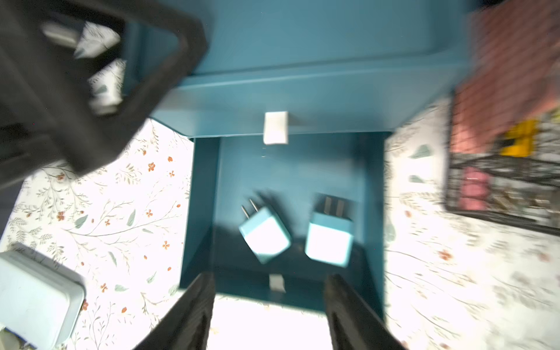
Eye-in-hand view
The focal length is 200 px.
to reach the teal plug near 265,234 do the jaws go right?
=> no
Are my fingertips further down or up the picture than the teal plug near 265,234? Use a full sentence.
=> In the picture, the fingertips appear further down.
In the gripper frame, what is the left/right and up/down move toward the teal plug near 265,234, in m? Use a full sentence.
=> The alignment correction needed for the teal plug near 265,234 in the tool frame is 0.01 m left and 0.06 m down.
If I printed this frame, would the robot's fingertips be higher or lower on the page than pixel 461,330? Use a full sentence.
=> The robot's fingertips are higher in the frame.
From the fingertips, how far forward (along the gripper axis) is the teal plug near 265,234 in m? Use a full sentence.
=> For the fingertips to be even with the teal plug near 265,234, the arm must advance 0.10 m.
